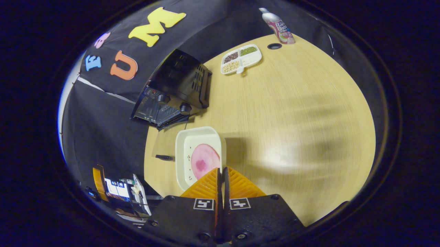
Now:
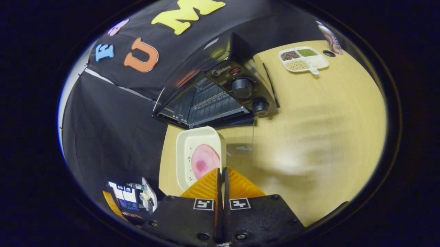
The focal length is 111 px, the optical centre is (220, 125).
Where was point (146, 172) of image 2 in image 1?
[136, 168]
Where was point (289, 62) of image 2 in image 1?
[226, 64]
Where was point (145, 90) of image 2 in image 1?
[130, 95]
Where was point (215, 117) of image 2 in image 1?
[169, 117]
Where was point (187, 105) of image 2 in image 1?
[156, 107]
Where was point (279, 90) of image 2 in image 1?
[212, 91]
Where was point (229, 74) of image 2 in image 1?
[153, 94]
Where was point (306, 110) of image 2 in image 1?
[225, 107]
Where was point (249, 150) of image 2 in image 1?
hidden
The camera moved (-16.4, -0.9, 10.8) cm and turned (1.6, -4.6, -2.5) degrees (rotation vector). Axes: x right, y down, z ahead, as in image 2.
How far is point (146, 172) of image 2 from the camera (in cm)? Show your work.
In image 1: (136, 168)
Lens distortion: too large to triangulate
Depth ≈ 100.8 cm
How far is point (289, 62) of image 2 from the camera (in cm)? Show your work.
In image 1: (226, 64)
Lens distortion: too large to triangulate
Depth ≈ 25.3 cm
